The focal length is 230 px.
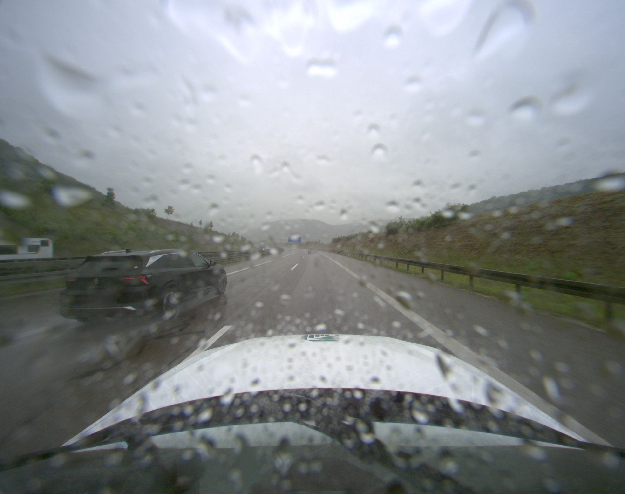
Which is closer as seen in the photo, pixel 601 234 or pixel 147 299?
pixel 147 299

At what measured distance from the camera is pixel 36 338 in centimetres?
285

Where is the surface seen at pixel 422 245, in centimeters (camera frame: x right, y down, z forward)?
(1098, 3, 2428)

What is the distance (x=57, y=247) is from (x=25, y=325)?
24.9 m

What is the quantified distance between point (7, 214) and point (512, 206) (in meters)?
55.9

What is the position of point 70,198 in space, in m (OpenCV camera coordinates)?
(-54.90, -10.41, 52.12)

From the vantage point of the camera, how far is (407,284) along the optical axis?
9.43 meters

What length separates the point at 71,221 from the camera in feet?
130

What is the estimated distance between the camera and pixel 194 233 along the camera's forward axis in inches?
2973

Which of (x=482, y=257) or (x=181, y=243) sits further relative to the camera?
(x=181, y=243)

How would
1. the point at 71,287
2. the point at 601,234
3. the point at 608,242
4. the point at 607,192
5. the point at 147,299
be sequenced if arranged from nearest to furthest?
the point at 71,287 < the point at 147,299 < the point at 608,242 < the point at 601,234 < the point at 607,192

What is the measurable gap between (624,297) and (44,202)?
2643 inches

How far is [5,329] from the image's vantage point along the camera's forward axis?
9.37 feet

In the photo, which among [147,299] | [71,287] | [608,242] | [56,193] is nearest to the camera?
[71,287]

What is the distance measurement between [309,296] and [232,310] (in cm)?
231

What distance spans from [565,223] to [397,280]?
383 inches

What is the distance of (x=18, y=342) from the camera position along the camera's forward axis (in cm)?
274

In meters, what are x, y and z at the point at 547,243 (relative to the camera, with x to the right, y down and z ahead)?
(11.35, -0.08, 11.50)

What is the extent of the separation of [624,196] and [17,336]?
20.3m

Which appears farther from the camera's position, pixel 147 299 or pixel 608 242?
pixel 608 242

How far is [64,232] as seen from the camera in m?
33.0

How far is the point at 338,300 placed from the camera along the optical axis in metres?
6.76

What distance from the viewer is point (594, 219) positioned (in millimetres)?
10974
